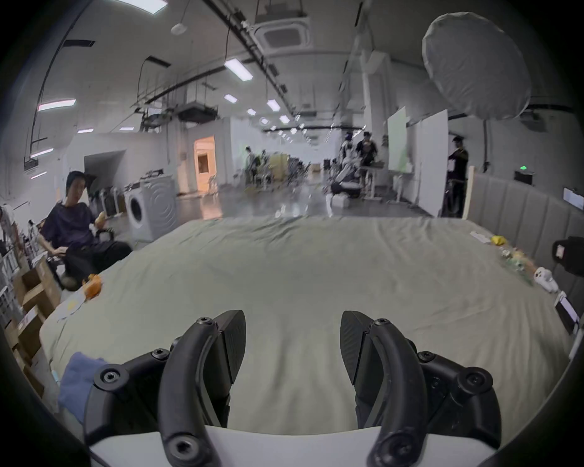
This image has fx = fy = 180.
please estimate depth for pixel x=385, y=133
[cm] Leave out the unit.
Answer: 460.5
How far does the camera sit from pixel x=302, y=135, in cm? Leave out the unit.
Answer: 639.2
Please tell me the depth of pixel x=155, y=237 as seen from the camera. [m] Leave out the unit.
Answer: 1.942
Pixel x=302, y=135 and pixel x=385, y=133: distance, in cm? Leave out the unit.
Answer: 320.6
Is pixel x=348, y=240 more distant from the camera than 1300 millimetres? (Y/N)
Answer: N
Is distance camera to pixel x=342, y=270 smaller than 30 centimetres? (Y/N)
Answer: N
